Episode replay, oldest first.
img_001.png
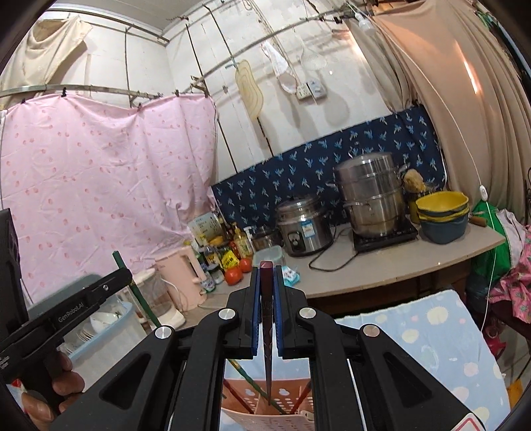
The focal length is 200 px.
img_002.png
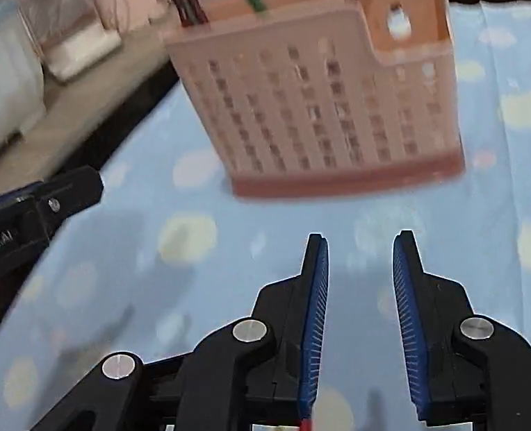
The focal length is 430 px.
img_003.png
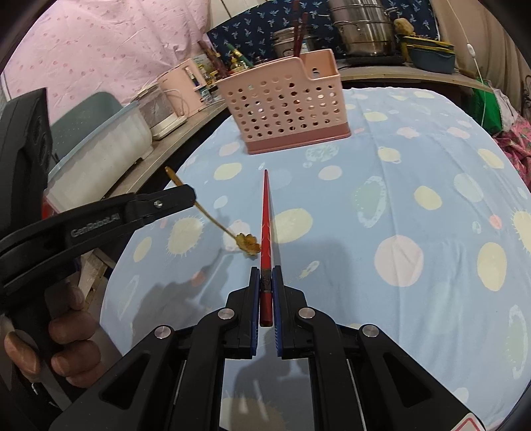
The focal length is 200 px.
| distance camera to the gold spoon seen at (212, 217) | 27.0 centimeters. |
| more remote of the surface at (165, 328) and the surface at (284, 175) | The surface at (284, 175). |
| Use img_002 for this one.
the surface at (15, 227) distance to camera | 13.9 centimeters. |
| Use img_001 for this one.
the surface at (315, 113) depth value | 110.4 centimeters. |
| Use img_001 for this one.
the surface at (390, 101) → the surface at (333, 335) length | 131.5 centimeters. |
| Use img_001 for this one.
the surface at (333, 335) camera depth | 6.2 centimeters. |
